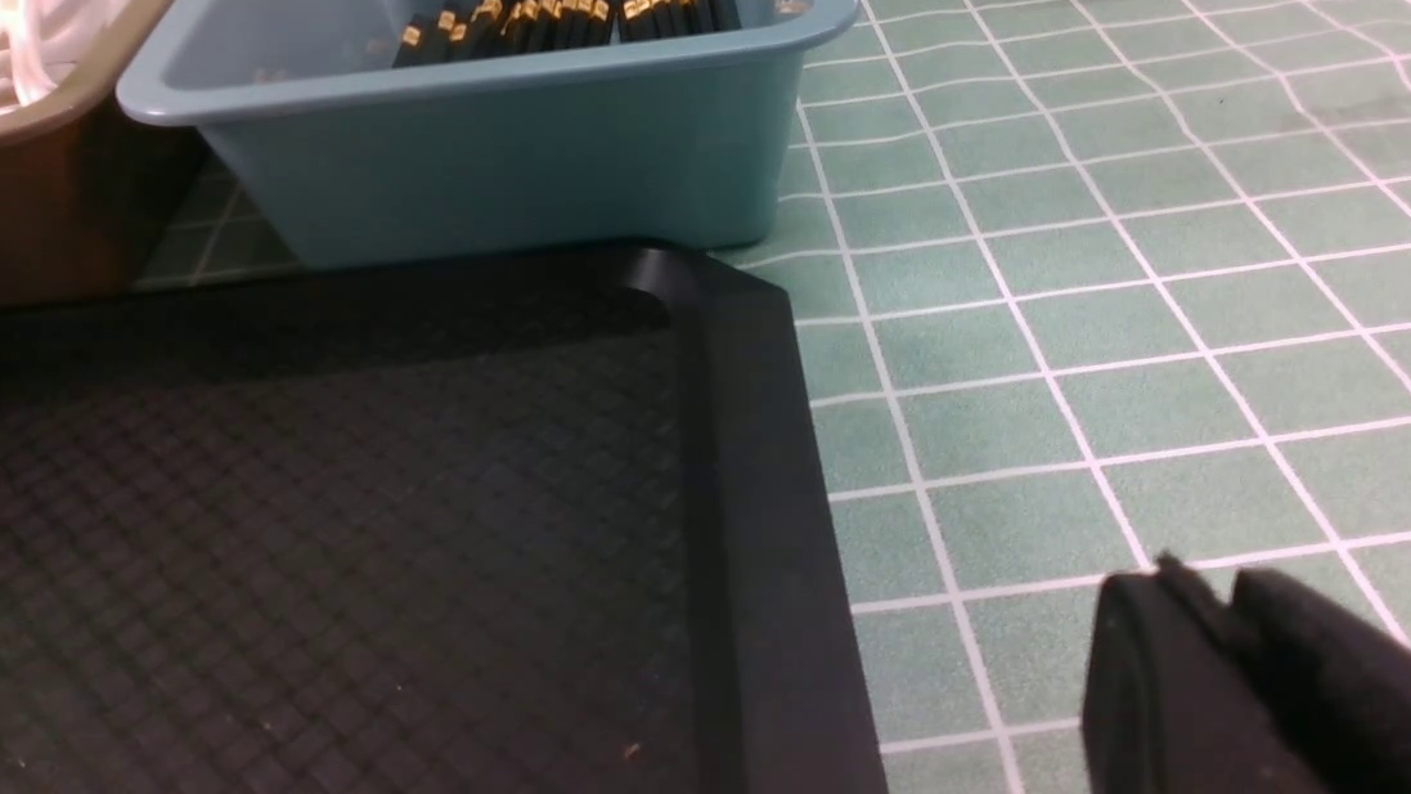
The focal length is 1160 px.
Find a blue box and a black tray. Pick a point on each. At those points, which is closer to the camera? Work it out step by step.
Blue box: at (498, 164), depth ≈ 37.3 cm
Black tray: at (305, 511), depth ≈ 32.4 cm
Depths: 32.4 < 37.3
Closer to the camera: black tray
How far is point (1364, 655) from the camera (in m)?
0.093
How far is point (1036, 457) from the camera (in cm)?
31.2
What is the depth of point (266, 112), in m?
0.343
